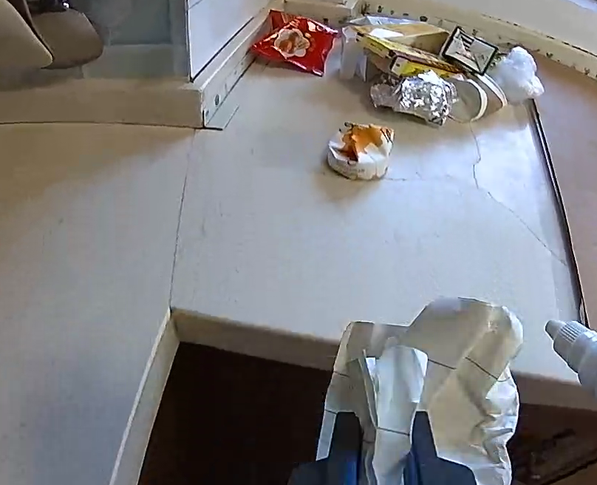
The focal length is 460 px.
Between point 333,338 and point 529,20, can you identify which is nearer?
point 333,338

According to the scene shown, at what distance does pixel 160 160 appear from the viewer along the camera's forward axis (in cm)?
37.7

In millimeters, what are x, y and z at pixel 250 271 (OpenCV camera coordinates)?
(-32, 19, 305)

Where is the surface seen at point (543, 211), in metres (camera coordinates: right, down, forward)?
(0.212, -0.032, 0.361)

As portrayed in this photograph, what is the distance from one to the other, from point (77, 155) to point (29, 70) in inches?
4.61

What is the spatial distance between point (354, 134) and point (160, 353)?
22.2 centimetres

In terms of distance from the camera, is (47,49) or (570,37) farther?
(570,37)

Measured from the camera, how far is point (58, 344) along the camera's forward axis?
265mm

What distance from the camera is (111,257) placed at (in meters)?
0.31

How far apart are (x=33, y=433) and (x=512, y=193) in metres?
0.41

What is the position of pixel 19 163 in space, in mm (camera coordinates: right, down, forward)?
(-274, -85, 383)

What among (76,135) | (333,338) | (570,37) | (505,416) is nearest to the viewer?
(505,416)

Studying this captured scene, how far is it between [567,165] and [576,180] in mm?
23

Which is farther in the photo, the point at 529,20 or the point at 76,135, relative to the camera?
the point at 529,20

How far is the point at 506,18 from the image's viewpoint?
585 millimetres

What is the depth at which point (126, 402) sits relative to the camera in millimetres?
241

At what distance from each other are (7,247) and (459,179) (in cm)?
38.6

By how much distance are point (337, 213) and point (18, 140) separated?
1.126 ft

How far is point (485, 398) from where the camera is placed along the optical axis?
0.11 metres

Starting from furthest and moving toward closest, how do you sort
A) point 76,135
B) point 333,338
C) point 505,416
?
point 76,135 > point 333,338 > point 505,416

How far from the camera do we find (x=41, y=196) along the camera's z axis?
0.35m

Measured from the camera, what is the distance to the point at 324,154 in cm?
39.0

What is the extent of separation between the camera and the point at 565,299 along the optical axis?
293 mm
